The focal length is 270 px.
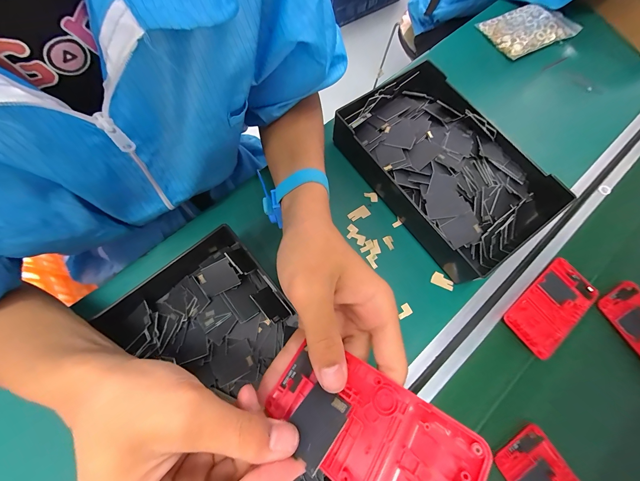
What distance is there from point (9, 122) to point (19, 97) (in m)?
0.035

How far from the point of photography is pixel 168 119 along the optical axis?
228mm

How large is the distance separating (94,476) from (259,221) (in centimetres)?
27.0

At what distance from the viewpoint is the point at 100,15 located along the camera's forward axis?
142 mm

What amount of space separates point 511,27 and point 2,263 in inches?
29.38

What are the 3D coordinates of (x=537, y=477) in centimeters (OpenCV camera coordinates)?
(21.9, 23.8, 27.4)

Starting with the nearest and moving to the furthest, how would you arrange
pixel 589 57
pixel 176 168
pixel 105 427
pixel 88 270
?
pixel 105 427 < pixel 176 168 < pixel 88 270 < pixel 589 57

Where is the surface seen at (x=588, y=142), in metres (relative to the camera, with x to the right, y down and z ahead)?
(0.610, -0.222, 0.616)

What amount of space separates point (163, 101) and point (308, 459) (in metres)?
0.268

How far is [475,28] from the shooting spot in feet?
1.532

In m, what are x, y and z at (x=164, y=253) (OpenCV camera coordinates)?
(-0.189, 0.016, 0.329)

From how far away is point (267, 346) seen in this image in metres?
0.279

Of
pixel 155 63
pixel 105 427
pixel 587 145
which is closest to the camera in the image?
pixel 105 427

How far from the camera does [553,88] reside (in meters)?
0.576

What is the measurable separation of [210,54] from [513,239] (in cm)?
36.5

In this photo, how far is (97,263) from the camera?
1.362 feet

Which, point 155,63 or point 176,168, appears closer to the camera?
point 155,63

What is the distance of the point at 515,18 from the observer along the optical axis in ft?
1.548

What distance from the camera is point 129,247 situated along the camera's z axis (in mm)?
363

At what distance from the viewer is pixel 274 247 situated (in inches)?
13.78

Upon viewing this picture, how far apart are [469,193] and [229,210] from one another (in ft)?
0.970

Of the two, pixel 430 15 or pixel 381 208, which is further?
pixel 430 15

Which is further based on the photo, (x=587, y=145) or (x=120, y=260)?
(x=587, y=145)
